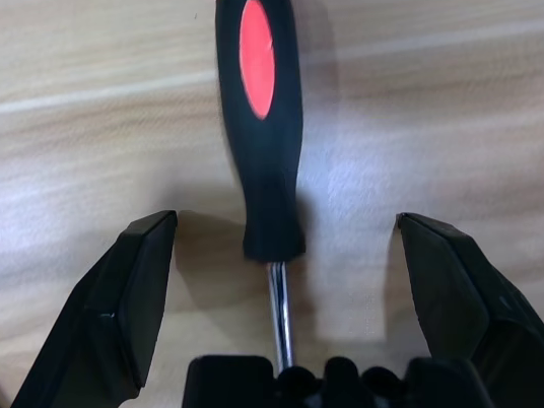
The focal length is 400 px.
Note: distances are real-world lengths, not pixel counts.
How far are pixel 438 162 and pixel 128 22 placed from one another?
0.11 metres

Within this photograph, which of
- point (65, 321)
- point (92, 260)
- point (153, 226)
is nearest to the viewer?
point (65, 321)

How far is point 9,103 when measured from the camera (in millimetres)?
128

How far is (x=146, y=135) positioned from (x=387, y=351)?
10.0 cm

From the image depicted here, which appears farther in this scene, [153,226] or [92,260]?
[92,260]

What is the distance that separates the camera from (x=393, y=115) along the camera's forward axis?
0.410 feet

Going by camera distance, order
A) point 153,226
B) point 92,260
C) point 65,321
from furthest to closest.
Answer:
point 92,260 > point 153,226 > point 65,321

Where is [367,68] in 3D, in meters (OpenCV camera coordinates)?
(0.030, -0.043, 0.126)

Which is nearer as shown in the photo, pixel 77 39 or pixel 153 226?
pixel 153 226

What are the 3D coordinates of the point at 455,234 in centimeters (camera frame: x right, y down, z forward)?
(4.5, 0.8, 10.0)

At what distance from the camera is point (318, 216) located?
12.4 cm

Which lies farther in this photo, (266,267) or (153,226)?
(266,267)

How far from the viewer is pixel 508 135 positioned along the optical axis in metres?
0.12

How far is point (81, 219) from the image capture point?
4.93 inches

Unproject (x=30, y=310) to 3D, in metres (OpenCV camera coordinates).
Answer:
(-0.077, 0.034, 0.123)

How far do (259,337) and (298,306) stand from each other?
0.02m

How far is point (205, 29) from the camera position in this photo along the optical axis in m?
0.13

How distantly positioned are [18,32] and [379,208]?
0.13 m

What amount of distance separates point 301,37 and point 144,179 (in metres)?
0.07

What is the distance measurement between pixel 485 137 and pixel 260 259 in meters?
0.08

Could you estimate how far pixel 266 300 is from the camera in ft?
0.41

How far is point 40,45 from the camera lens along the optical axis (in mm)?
129

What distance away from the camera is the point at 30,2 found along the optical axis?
130mm
